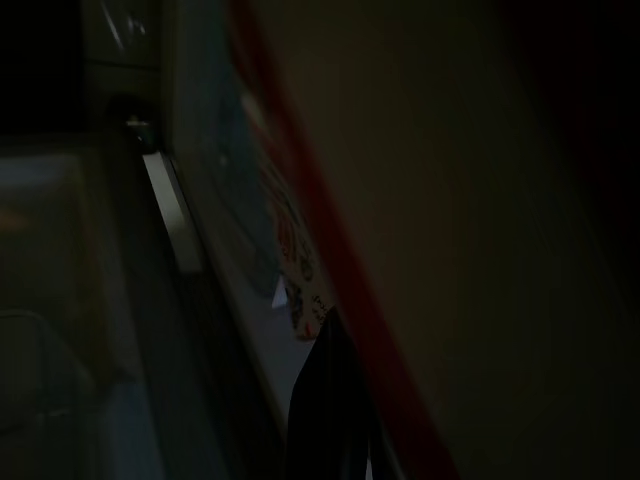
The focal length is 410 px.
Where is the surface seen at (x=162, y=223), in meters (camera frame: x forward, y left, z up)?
(0.317, 0.123, 0.009)

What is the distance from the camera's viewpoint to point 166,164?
0.37m

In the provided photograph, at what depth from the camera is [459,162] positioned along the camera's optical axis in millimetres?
78

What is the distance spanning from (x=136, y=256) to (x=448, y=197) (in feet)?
0.85

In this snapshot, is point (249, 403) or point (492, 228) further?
point (249, 403)

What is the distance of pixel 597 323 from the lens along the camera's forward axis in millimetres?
72

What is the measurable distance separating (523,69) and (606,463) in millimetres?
71

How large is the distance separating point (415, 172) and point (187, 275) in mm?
248

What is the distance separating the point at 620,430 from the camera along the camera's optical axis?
0.220ft

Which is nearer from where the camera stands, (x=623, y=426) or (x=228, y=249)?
(x=623, y=426)

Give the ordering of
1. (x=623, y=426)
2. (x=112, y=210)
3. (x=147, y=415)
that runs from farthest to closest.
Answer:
1. (x=112, y=210)
2. (x=147, y=415)
3. (x=623, y=426)

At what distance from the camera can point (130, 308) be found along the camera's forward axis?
0.26m

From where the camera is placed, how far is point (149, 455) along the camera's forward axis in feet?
0.68

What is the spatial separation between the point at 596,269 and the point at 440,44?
0.172 ft

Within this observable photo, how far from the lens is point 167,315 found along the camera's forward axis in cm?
26.6

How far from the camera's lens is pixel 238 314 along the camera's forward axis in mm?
286

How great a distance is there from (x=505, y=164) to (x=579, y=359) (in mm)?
38

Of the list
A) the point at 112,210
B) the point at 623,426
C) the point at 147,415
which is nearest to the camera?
the point at 623,426

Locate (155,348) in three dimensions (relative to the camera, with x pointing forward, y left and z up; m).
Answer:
(0.247, 0.100, -0.070)

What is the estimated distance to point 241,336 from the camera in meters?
0.28

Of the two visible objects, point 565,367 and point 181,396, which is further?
point 181,396

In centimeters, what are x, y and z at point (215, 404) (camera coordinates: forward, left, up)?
(24.1, 6.2, -10.2)
